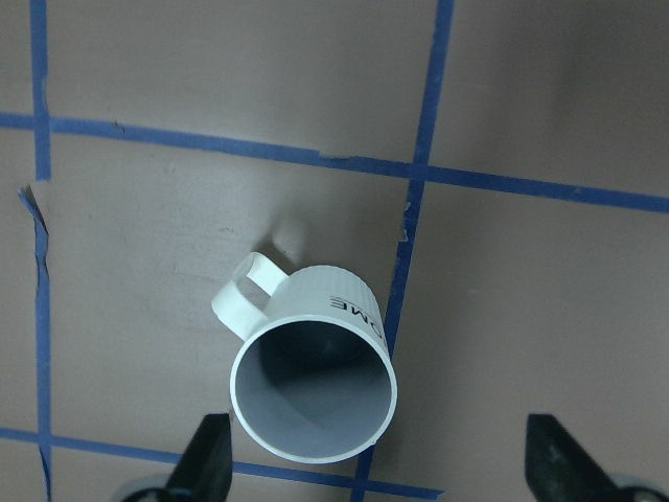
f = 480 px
The cup, left or right of the fingertips, and how much in millimeters? Answer: Left 34 millimeters
How much does the wrist need to advance for the fingertips to be even with the cup in millimeters? Answer: About 103 millimeters
